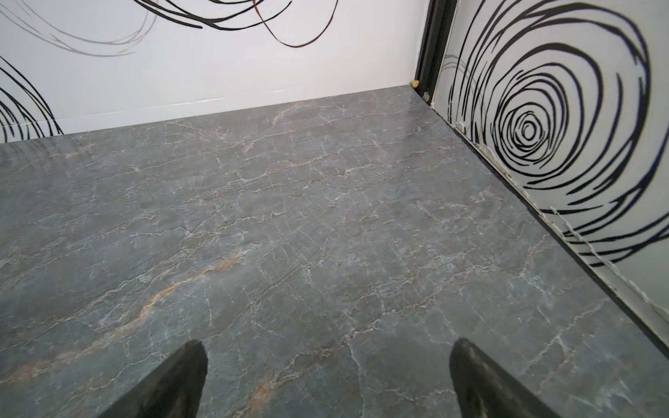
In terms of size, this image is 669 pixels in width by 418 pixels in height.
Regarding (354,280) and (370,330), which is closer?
(370,330)

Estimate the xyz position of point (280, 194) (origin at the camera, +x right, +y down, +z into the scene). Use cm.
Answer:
(-5.9, -1.4, 27.0)

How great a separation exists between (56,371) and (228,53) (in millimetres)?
391

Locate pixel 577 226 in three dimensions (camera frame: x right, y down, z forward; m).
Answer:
(0.252, 0.017, 0.265)

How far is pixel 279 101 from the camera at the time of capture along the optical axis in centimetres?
43.8

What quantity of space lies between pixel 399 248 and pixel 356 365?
0.314ft

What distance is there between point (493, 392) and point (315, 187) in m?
0.227

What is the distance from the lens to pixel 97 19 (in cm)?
32.4

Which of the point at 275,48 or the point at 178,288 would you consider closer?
the point at 178,288

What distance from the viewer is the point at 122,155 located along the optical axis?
1.072 ft

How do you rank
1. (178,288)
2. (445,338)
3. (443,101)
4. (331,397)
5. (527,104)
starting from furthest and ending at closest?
(443,101) → (527,104) → (178,288) → (445,338) → (331,397)

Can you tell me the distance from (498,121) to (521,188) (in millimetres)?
89

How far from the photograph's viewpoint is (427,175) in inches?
11.12

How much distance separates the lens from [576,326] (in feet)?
0.585

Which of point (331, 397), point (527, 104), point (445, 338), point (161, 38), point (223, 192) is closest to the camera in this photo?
point (331, 397)

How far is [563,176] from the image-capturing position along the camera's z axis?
272 mm

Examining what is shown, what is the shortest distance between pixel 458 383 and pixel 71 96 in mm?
572

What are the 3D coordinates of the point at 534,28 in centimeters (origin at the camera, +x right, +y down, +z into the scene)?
(21.6, -18.2, 27.6)

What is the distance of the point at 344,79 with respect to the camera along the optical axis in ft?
1.437

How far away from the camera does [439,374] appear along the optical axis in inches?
6.33

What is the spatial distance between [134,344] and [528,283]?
0.979ft

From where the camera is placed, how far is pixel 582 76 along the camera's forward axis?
9.49 inches

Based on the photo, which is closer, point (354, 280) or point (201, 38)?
point (354, 280)
